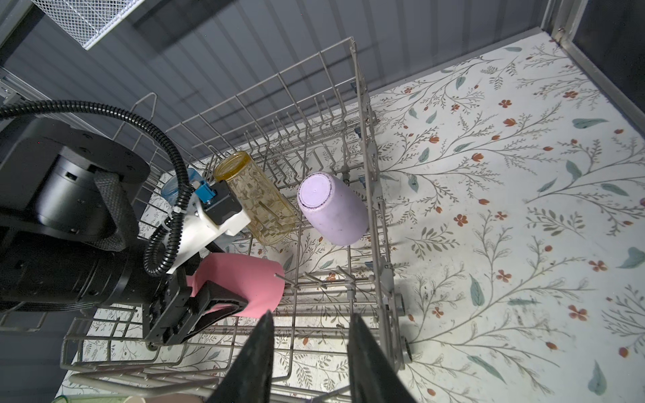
**Straight-line distance, gripper fingertips to the amber cup @ 258,199?
[A] 174 millimeters
[B] 269 millimeters**
B

